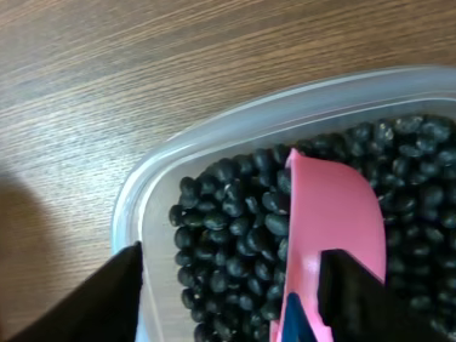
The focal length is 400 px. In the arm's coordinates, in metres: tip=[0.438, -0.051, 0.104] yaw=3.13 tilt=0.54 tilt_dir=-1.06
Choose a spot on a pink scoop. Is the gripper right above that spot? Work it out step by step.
Pink scoop: at (335, 221)
Spot straight below the gripper: (280, 219)
Gap right in the image: about 0.021 m
Gap up in the image: about 0.002 m
Image right, in the arm's axes = (cos(yaw), sin(yaw)) = (cos(3.13), sin(3.13)) = (-1.000, 0.012)
Image up, in the arm's axes = (-sin(yaw), cos(yaw)) = (-0.012, -1.000)
Move = gap right * image right + gap up * image up = 0.021 * (-1.000, 0.012) + 0.002 * (-0.012, -1.000) = (-0.021, -0.002) m
Goal = tip + move = (0.438, -0.051) + (-0.021, -0.002) = (0.417, -0.053) m
Distance to move = sqrt((-0.021)^2 + (-0.002)^2) = 0.021 m
Lined up (within 0.02 m)? 0.021 >= 0.02, so no
